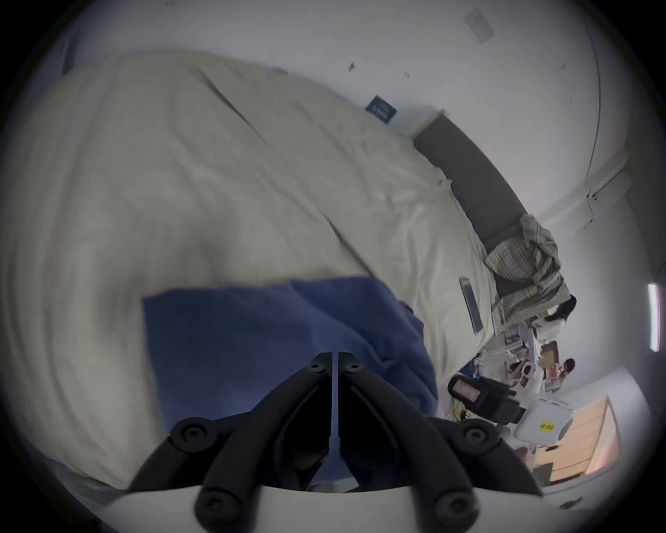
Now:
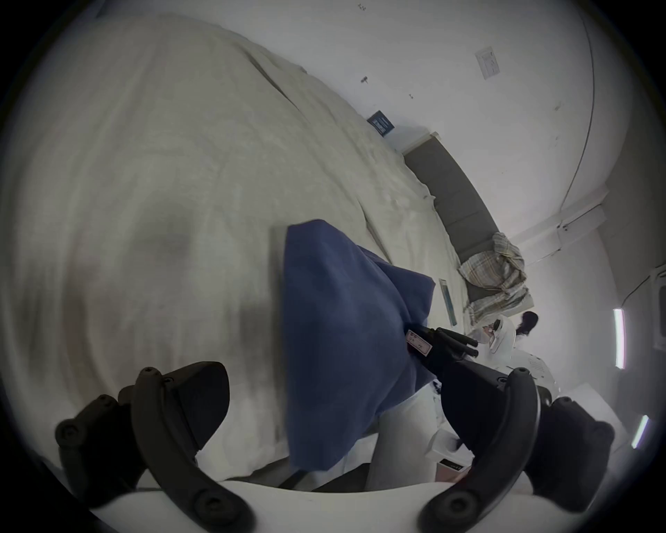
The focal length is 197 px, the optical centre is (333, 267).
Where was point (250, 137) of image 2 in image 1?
[176, 181]
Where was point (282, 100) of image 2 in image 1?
[232, 117]
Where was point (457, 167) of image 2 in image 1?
[471, 144]
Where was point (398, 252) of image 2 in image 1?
[389, 265]
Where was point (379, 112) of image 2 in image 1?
[377, 98]
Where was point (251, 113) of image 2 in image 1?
[184, 150]
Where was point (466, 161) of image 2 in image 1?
[482, 136]
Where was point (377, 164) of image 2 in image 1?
[370, 157]
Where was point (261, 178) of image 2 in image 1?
[182, 229]
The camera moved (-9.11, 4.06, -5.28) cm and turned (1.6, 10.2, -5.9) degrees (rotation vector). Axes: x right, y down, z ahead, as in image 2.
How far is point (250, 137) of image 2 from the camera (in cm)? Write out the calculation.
Match in image 1: (176, 181)
Lens distortion: too large to triangulate
Depth ≈ 18.2 cm
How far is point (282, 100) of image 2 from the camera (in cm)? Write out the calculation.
Match in image 1: (232, 117)
Lens distortion: too large to triangulate
Depth ≈ 27.0 cm
